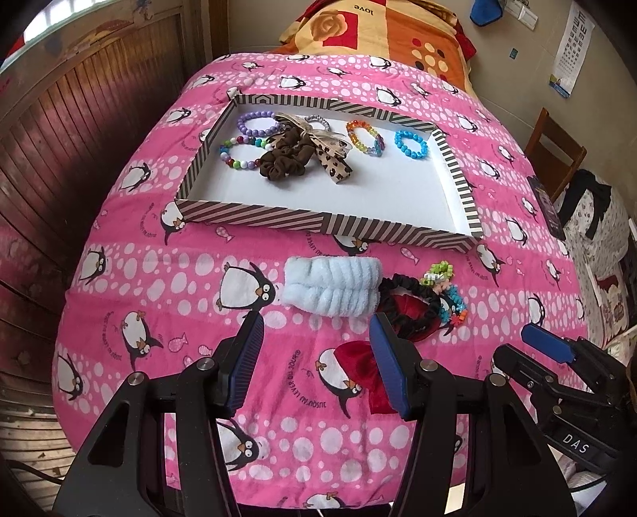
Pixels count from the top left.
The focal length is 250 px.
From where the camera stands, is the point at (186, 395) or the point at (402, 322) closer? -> The point at (186, 395)
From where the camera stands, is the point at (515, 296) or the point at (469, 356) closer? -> The point at (469, 356)
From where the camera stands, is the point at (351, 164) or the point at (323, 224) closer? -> The point at (323, 224)
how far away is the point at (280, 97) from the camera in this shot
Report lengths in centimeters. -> 31cm
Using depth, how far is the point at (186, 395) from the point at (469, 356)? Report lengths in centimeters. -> 25cm
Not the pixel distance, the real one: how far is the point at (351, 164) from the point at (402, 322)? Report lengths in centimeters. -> 21cm
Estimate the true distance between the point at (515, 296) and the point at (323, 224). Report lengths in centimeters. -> 27cm
